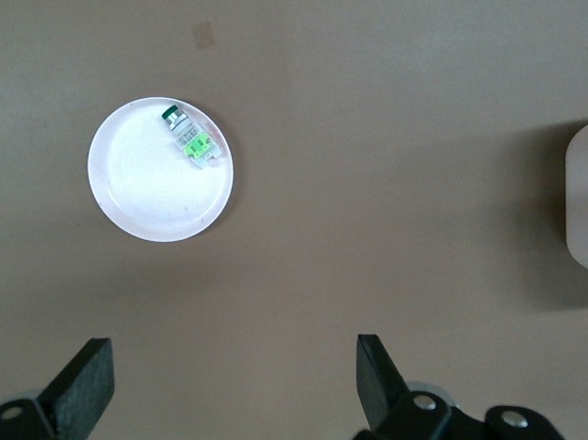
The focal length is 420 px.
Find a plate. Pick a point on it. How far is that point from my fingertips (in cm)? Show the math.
Where the fingertips would meet: at (237, 344), depth ≈ 16.4 cm
Plate: at (147, 186), depth ≈ 54.4 cm
Forward = object depth − fingertip depth = 54.4 − 16.4 = 38.0 cm
Right of the fingertips ≈ -14.2 cm
Down from the fingertips ≈ -6.5 cm
Straight-line distance = √(forward² + right² + down²) = √(38.0² + (-14.2)² + (-6.5)²) = 41.1 cm
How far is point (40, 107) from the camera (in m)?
0.532
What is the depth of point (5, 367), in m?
0.597
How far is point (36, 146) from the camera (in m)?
0.541
